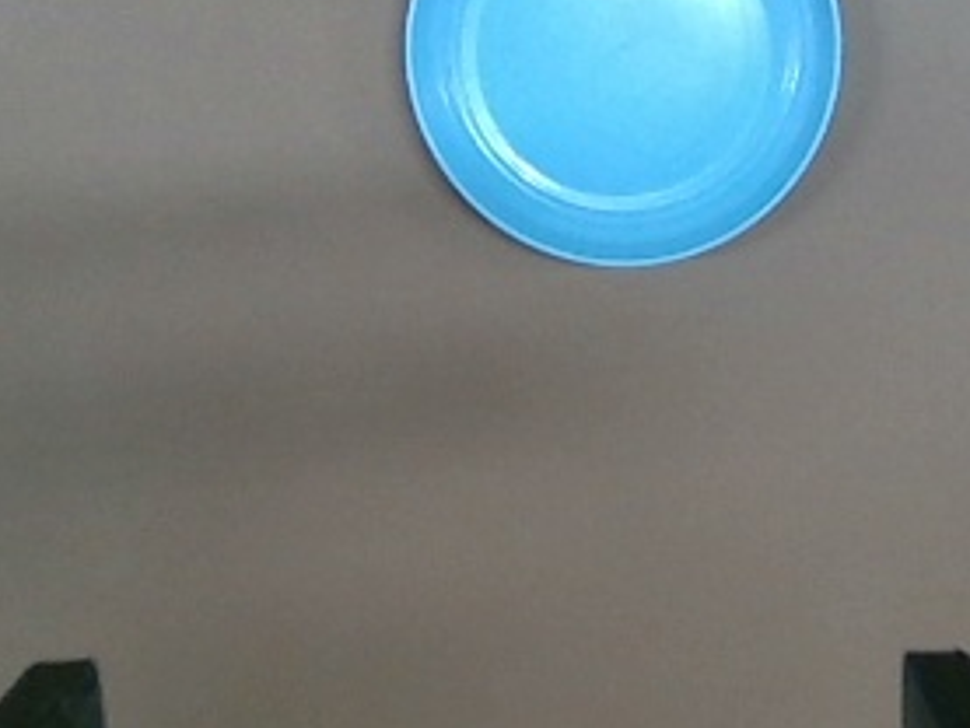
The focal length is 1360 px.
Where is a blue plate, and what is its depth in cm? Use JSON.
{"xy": [625, 36], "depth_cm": 63.1}
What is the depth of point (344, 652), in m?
0.689
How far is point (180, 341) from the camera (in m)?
0.667
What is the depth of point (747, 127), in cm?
63.1
